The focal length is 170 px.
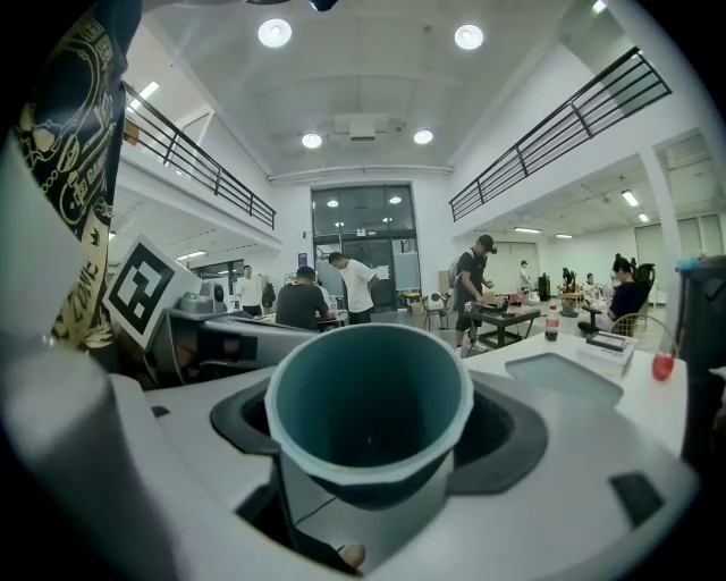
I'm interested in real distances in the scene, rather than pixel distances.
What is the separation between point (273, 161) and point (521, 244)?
9152 millimetres

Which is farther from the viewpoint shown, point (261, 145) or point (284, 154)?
point (284, 154)

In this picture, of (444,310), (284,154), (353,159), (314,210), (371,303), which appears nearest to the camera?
(371,303)

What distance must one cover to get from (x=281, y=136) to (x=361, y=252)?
4.16 m

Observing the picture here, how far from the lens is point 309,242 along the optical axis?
5.21 m

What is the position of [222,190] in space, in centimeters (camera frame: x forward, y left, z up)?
(266.3, 303.3, 205.9)

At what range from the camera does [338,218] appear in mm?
5518

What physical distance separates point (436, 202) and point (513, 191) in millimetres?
3001

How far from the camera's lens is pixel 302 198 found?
5.14m

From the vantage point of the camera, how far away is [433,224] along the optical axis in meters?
5.38

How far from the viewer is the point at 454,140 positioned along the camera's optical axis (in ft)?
12.31

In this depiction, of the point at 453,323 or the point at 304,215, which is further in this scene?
the point at 304,215

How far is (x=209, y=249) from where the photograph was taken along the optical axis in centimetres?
403.9

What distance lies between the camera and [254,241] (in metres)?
3.87

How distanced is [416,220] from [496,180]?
2.72 meters

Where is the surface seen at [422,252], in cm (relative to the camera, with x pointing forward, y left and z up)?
(541.2, -180.7, 116.8)

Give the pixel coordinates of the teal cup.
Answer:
(366, 392)

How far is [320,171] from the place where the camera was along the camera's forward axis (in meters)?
4.81
